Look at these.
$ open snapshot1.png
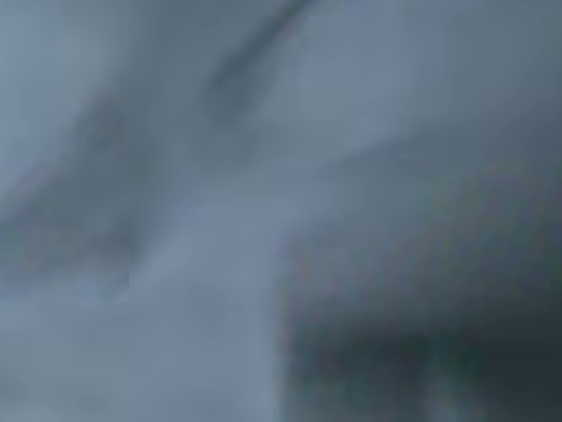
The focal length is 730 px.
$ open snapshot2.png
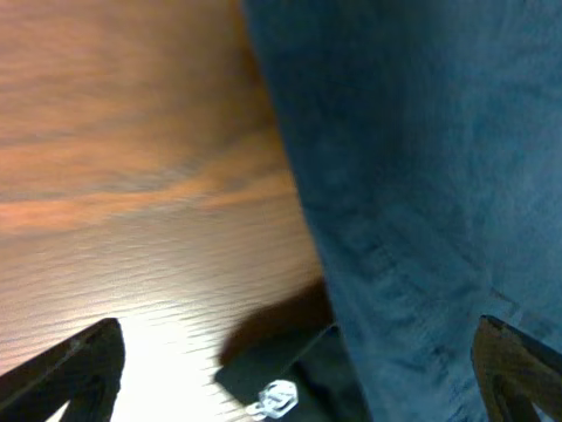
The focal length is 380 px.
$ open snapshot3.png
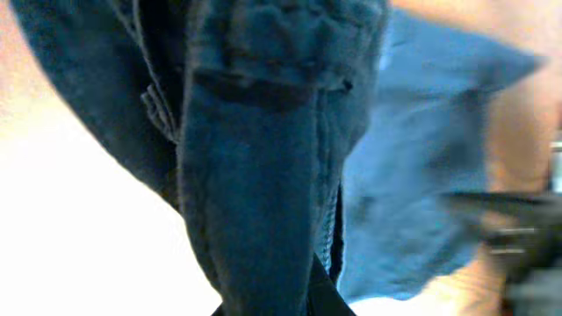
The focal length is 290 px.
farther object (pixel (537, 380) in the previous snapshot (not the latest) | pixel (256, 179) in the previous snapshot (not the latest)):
pixel (256, 179) in the previous snapshot (not the latest)
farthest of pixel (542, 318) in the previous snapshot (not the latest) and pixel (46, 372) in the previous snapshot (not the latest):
pixel (542, 318) in the previous snapshot (not the latest)
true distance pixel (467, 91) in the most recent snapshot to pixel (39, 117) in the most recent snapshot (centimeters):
45
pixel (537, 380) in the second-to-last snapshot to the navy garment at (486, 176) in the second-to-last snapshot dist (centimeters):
14
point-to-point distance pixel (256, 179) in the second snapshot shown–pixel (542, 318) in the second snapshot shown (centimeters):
17
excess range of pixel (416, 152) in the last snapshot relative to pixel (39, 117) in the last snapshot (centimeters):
16
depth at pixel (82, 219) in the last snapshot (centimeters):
20
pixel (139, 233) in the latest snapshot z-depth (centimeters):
22
